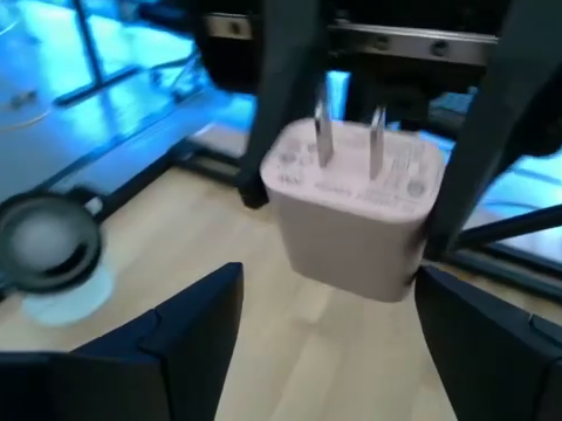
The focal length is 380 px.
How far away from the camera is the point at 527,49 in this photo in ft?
0.31

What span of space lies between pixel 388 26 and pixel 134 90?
3.24 m

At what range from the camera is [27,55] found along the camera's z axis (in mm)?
3347

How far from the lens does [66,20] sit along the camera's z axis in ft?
13.18

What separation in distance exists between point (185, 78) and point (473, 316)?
3.30 meters

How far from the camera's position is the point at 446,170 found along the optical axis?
0.09 m

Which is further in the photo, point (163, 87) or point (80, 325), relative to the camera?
point (163, 87)

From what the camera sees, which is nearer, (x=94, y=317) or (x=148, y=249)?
(x=94, y=317)

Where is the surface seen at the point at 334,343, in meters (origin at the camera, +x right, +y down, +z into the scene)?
(0.068, 0.169, 0.479)

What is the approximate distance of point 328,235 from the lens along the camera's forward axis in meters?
0.10

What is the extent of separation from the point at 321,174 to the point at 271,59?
4.8 centimetres

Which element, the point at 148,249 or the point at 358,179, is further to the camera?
the point at 148,249

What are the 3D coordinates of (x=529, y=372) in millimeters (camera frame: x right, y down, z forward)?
(40, 26, 59)

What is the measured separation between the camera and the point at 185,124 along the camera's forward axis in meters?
2.68

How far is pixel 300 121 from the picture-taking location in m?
0.11

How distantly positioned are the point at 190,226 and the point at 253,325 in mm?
215

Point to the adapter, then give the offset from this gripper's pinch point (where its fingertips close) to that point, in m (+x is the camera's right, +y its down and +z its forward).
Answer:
[355, 211], offset (0.004, -0.020, -0.022)

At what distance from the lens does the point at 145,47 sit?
11.801ft
